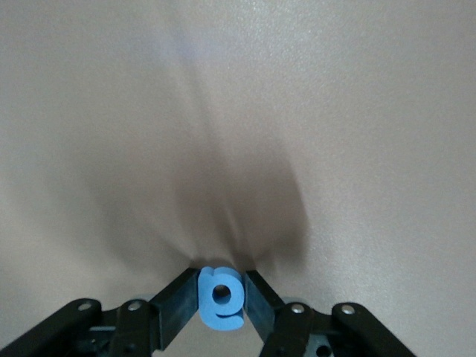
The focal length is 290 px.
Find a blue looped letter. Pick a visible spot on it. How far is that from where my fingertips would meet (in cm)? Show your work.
Where the fingertips would meet: pixel (222, 290), depth ≈ 16.4 cm
Blue looped letter: pixel (220, 312), depth ≈ 14.2 cm
Forward = object depth − fingertip depth = 14.2 − 16.4 = -2.2 cm
Right of the fingertips ≈ 0.1 cm
Down from the fingertips ≈ 0.2 cm
Distance = √(forward² + right² + down²) = √((-2.2)² + 0.1² + 0.2²) = 2.2 cm
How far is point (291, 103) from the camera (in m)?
0.131
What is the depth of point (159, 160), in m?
0.137
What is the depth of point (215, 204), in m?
0.142
